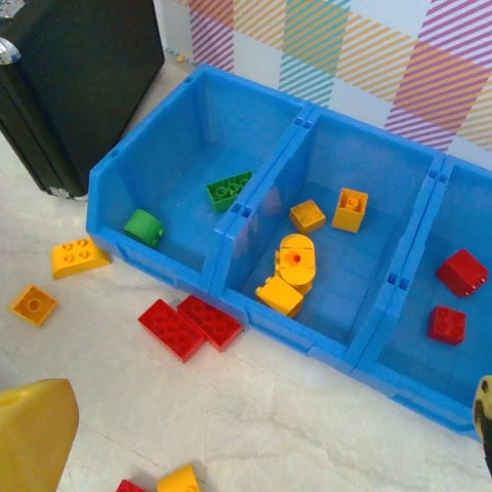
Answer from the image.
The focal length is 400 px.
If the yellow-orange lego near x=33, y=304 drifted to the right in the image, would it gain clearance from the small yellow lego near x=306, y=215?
no
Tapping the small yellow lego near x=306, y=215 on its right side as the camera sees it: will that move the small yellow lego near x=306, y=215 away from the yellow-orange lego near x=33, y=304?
no
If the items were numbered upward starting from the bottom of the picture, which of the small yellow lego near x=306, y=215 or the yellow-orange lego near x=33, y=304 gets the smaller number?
the yellow-orange lego
